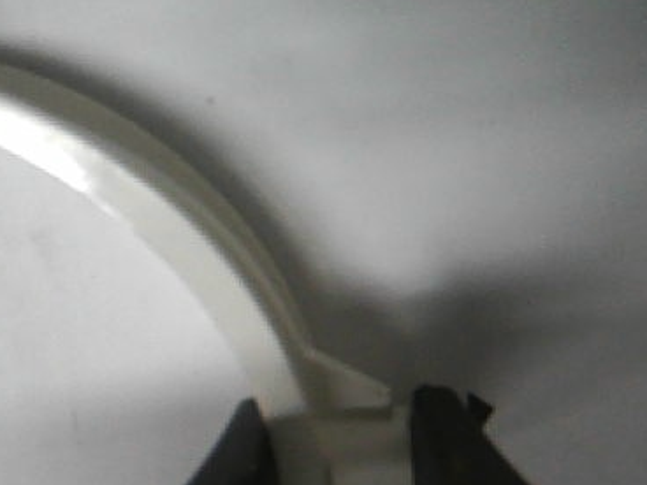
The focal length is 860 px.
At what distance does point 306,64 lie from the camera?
0.121m

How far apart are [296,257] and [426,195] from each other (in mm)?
21

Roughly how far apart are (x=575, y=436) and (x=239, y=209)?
0.061m

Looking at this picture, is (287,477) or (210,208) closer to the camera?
(287,477)

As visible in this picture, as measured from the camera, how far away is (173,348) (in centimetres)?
13.2

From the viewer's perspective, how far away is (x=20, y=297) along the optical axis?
5.17 inches

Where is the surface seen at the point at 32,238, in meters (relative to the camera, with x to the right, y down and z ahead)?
(-0.043, -0.001, 0.129)

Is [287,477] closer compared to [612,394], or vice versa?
[287,477]

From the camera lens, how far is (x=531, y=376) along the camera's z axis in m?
0.130

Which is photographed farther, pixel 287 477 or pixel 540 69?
pixel 540 69

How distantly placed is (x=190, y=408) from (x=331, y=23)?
0.202 feet

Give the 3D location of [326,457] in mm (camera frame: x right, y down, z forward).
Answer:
(0, 28, 113)

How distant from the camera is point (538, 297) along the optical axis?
0.418ft

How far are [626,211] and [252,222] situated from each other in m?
0.054

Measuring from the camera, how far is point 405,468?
97mm

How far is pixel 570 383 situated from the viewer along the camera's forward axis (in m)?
0.130

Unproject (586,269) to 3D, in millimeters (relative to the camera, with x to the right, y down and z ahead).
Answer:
(38, 4, 126)

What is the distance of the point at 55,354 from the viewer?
0.437 feet

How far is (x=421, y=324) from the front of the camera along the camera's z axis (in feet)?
0.423
